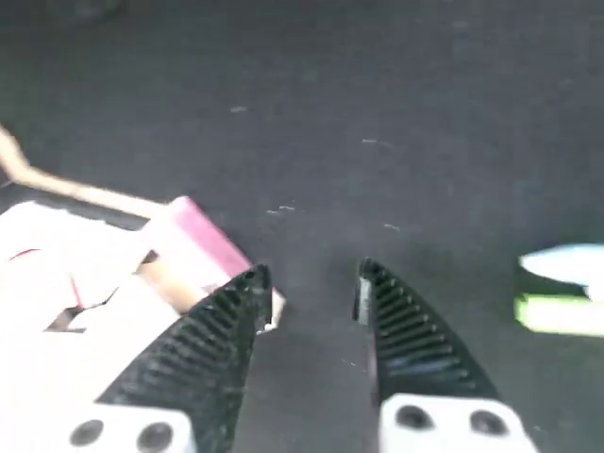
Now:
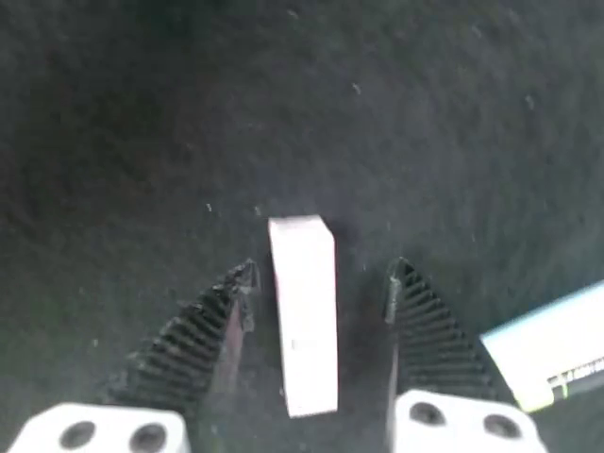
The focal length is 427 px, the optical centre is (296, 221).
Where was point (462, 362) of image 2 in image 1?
on the gripper
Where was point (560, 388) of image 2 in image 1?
out of view
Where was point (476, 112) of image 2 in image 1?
out of view
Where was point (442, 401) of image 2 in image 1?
on the gripper
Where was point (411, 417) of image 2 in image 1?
on the gripper
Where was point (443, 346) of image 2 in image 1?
on the gripper
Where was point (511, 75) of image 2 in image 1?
out of view
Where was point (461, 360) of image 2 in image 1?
on the gripper
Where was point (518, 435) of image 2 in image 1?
on the gripper
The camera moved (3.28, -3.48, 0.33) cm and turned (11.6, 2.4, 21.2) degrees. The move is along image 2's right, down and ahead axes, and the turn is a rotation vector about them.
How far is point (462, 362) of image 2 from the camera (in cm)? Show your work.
Match in image 1: it moves with the camera, so can't triangulate
Estimated depth ≈ 9.1 cm
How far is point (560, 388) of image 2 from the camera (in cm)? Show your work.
Match in image 1: out of view, so can't triangulate
Estimated depth ≈ 14.6 cm
